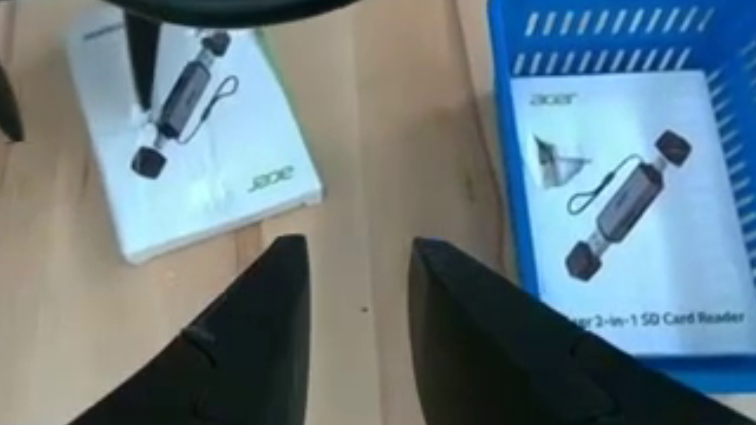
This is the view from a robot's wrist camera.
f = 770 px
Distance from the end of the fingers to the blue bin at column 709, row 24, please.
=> Close to 26.2 centimetres.
